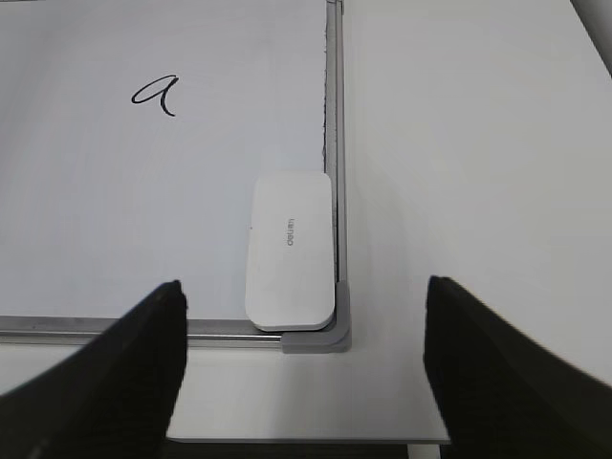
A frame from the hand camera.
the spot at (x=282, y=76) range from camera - 48.6 cm
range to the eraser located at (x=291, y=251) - 34.3 cm
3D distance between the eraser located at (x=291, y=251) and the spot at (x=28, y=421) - 28.0 cm
